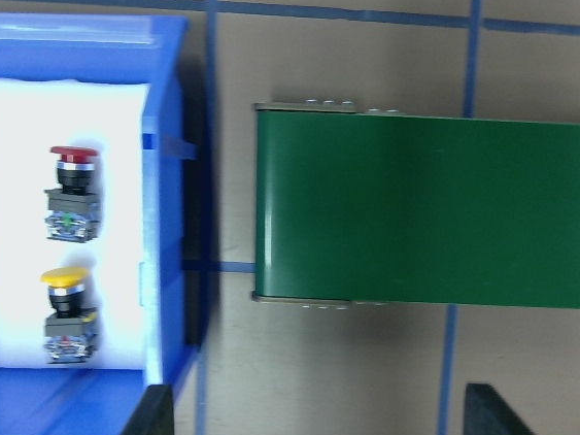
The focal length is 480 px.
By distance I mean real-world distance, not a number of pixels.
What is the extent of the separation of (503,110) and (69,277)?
16.36 inches

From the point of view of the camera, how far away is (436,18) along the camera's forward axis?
0.439 meters

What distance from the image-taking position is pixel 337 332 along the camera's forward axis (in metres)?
0.467

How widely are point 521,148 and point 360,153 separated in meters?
0.129

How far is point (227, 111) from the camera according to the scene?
444mm

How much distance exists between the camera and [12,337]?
42.9 centimetres

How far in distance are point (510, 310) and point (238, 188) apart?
289 millimetres

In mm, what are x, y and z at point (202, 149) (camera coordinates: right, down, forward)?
(-82, -63, 447)

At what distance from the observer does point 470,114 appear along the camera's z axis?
447mm

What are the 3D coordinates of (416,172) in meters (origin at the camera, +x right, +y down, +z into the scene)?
(0.102, -0.036, 0.384)

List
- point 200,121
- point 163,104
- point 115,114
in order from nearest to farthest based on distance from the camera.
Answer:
point 163,104
point 115,114
point 200,121

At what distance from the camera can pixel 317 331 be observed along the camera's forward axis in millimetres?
466

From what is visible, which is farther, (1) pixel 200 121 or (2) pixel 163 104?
(1) pixel 200 121

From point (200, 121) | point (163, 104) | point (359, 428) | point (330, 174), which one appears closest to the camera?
point (163, 104)

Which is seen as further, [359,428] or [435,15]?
[359,428]

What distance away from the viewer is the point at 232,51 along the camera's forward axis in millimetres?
439

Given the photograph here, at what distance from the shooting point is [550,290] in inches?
15.44

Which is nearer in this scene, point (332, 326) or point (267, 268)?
point (267, 268)

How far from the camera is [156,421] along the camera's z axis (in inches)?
4.90

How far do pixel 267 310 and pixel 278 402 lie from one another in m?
0.094

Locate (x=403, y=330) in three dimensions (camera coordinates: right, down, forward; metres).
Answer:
(0.111, 0.110, 0.467)

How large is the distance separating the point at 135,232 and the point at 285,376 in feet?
0.662

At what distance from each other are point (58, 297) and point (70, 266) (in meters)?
0.035
